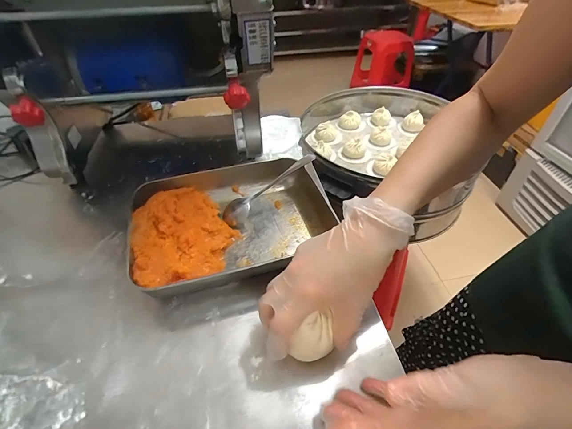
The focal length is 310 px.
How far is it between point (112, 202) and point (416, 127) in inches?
34.89

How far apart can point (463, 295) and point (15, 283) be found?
70.2cm

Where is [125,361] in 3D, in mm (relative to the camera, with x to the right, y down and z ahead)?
(-161, 147, 311)

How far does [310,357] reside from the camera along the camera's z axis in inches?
11.76

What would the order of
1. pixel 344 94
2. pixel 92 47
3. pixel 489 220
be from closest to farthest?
1. pixel 92 47
2. pixel 344 94
3. pixel 489 220

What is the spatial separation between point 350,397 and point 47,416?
274mm

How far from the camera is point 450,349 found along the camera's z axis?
0.607 m

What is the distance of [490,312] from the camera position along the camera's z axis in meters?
0.519

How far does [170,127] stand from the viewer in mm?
701

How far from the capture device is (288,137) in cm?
59.2

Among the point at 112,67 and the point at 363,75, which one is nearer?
the point at 112,67

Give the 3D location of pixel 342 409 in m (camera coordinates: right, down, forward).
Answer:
(0.048, 0.164, 0.261)

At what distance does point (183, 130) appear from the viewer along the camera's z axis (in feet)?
2.336

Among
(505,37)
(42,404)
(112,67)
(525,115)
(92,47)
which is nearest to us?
(42,404)

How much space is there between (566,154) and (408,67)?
1288 millimetres

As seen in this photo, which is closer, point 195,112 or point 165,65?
point 165,65

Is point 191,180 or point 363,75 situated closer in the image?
point 191,180

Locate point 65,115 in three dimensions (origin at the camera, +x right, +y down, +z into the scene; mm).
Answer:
(-442, -197, 623)

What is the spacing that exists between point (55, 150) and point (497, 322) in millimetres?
739

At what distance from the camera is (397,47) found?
6.847 feet

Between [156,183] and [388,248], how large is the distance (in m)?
0.344

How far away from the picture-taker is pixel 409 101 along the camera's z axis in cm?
109.7

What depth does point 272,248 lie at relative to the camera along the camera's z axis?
16.62 inches
